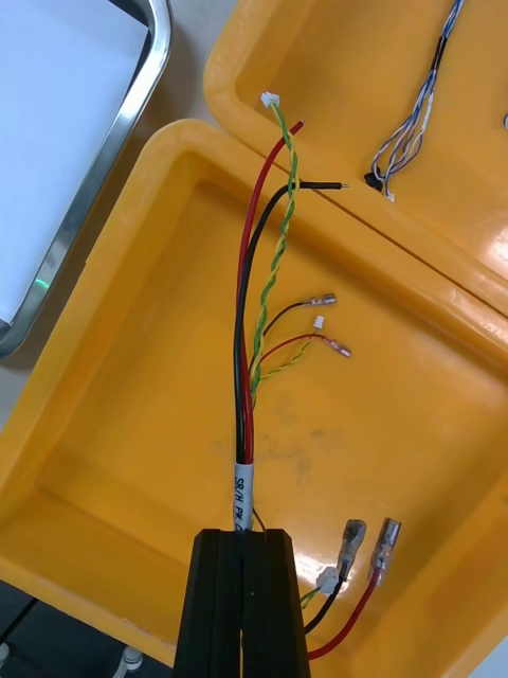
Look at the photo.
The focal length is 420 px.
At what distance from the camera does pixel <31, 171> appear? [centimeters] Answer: Maybe 27.1 cm.
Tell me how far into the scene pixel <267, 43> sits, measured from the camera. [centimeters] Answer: 21.4 cm, roughly.
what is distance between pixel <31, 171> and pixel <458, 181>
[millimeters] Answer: Looks like 277 mm.
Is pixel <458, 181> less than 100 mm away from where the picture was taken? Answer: no
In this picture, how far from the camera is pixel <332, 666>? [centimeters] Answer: Roughly 33.6 cm.
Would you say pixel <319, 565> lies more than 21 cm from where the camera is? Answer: yes
